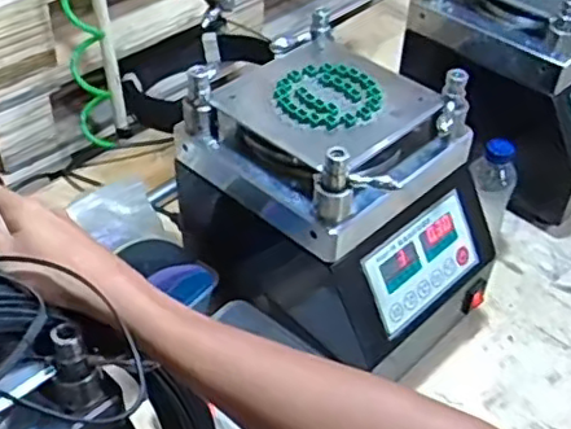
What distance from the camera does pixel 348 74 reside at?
0.73 m

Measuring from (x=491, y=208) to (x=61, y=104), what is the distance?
701 mm

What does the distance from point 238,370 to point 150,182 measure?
0.72 m

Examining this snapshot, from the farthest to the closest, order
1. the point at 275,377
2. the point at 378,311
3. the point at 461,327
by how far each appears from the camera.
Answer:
the point at 461,327, the point at 378,311, the point at 275,377

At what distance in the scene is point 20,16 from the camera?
3.220ft

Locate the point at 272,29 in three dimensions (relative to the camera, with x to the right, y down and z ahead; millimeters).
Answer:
(-26, -374, 1472)

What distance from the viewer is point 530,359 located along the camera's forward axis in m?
0.83

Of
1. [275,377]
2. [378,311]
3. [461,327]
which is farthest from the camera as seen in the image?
[461,327]

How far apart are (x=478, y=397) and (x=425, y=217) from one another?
0.21m

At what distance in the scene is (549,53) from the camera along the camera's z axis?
856 mm

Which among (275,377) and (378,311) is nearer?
(275,377)

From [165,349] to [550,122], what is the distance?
0.67 meters

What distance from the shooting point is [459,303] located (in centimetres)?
82.3

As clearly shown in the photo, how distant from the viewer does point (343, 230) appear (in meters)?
0.63

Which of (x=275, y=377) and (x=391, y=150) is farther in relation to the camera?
(x=391, y=150)

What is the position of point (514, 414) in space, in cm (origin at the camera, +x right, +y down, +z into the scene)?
(24.4, 21.2, 77.3)

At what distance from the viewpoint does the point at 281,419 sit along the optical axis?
38.0cm

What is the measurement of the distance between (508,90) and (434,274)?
1.068 ft

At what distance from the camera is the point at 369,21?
1.45 m

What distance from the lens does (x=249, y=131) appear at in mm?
690

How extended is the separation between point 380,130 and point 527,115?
13.84 inches

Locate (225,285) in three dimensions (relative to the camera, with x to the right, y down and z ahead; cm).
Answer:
(-6.8, 8.2, 82.9)
